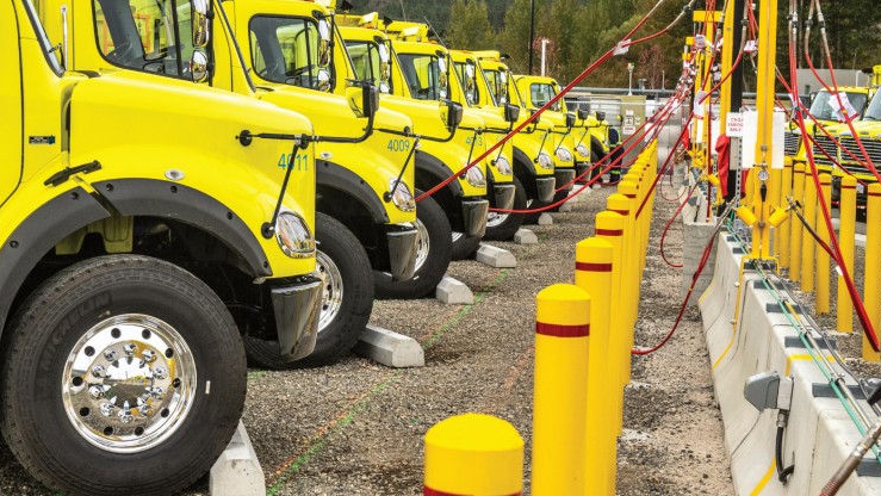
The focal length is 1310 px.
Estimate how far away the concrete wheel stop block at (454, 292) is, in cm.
1149.2
